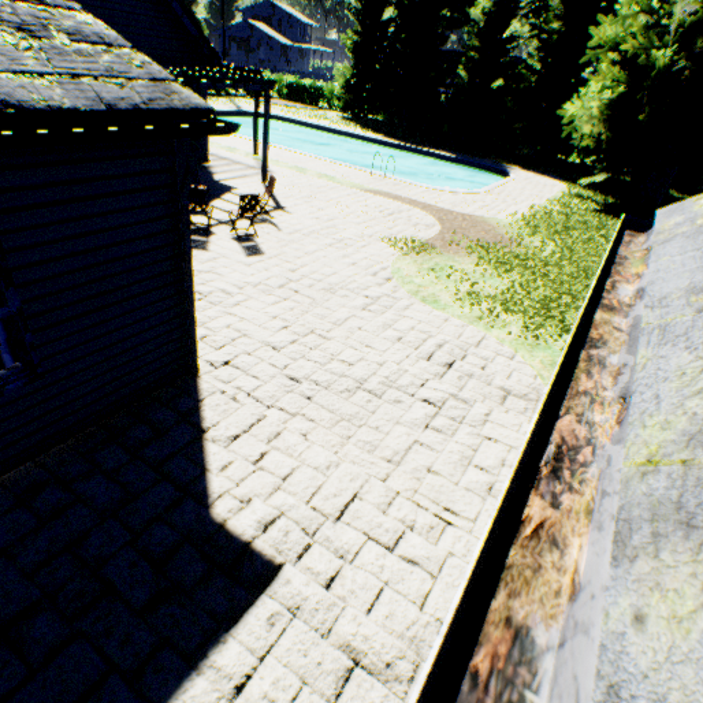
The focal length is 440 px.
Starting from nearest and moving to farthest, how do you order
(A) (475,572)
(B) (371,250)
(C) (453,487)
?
(A) (475,572) < (C) (453,487) < (B) (371,250)

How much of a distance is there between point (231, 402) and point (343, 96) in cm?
4004

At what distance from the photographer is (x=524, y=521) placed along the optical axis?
42.4 inches

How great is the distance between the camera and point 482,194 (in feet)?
66.7

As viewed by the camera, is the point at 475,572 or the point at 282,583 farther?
the point at 282,583

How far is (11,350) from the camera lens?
445cm

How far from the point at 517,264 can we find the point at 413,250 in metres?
2.97

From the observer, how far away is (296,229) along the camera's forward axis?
12.8 m

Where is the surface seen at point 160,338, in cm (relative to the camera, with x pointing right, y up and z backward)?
(-256, 17, -573)

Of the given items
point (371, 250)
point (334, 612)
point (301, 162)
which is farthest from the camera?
point (301, 162)

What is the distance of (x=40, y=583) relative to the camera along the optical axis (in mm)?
3639

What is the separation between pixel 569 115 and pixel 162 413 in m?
25.5

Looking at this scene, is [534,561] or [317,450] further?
[317,450]

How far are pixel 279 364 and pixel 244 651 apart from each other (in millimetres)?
4274

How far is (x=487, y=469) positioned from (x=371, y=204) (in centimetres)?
1250

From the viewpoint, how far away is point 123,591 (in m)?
3.71

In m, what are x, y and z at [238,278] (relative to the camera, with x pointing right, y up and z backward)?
(-2.48, 1.57, -9.51)

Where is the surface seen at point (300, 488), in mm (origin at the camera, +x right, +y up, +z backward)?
(-614, -1625, -5023)

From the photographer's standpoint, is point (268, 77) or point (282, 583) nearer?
point (282, 583)

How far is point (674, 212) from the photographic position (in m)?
3.23

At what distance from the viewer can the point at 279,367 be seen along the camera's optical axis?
6997mm

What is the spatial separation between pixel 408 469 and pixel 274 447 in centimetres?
175

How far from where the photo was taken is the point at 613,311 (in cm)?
232
